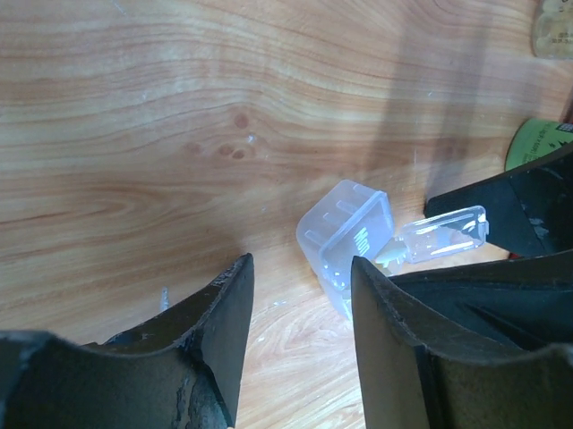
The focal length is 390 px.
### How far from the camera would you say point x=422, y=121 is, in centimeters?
Approximately 19.3 cm.

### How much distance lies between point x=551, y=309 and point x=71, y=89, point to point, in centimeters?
They're about 15.0 cm apart.

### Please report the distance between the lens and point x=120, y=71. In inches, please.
Estimated at 4.0 in.

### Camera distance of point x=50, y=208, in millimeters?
Estimated at 103 mm.

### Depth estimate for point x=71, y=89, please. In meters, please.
Its depth is about 0.096 m.

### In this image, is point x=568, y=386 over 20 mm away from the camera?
Yes.

